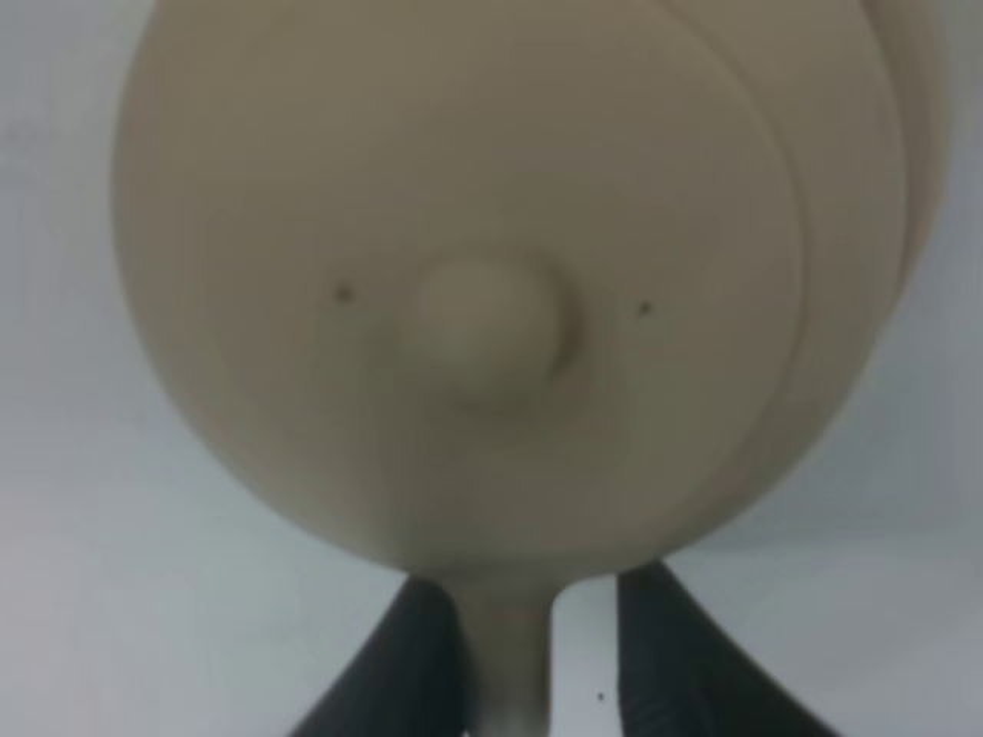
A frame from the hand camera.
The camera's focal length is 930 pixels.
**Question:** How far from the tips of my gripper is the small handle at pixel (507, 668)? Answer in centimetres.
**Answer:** About 1.2 centimetres.

